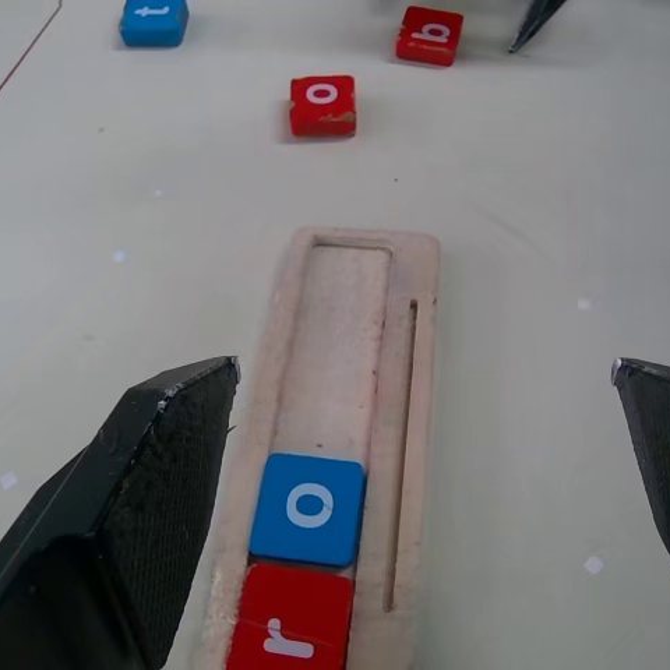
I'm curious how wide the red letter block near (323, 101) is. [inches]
~1.2 in.

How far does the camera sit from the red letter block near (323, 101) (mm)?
~253 mm.

